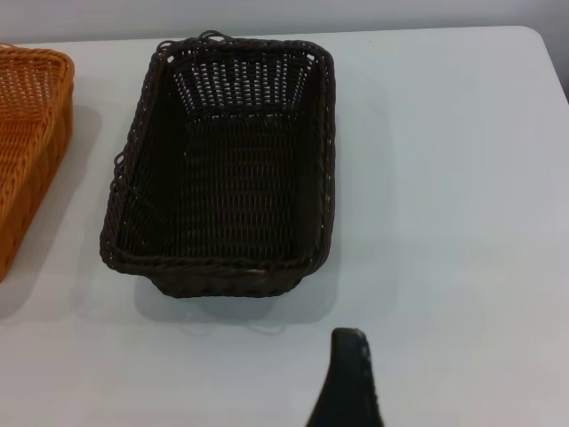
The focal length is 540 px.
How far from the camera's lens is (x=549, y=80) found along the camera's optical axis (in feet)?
2.127

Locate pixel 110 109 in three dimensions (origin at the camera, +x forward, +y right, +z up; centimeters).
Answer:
(65.4, -20.3, 13.0)

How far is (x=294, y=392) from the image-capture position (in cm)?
46.5

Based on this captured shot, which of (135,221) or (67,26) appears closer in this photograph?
(135,221)

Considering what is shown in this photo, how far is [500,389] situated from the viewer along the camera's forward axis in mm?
459

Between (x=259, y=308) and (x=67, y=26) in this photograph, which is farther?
(x=67, y=26)

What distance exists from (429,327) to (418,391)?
59 mm

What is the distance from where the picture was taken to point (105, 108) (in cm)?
65.6

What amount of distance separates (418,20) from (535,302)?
41.2 cm

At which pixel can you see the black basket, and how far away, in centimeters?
(231, 178), 58.3 centimeters

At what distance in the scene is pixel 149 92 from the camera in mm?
544

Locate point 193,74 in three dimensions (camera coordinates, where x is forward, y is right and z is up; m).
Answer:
(0.600, -0.095, 0.159)

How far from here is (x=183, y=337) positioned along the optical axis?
0.496 meters

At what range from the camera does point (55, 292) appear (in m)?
0.526

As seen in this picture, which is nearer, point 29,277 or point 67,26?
point 29,277

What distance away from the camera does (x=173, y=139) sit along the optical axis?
0.587 m

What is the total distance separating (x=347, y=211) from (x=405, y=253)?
0.243 ft

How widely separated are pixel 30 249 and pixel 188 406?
236 mm
